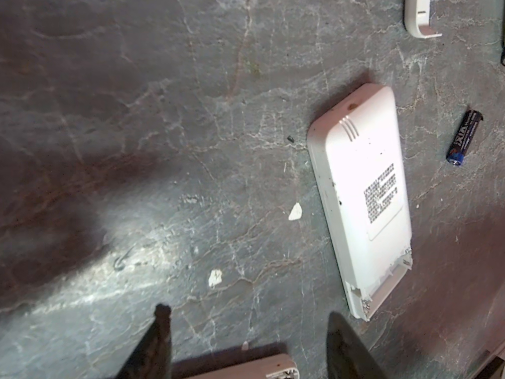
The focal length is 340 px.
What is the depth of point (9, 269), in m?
0.10
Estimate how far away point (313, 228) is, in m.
0.18
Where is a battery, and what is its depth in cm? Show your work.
Location: (472, 117)
Opposite edges: (451, 164), (476, 110)
Span in the image = √((476 - 451)² + (164 - 110)²) = 60 px
True span ≈ 4.4 cm
Depth = focal length × true span / span in the image = 340 × 4.4 / 60 = 24.9 cm
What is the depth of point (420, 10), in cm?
19.5
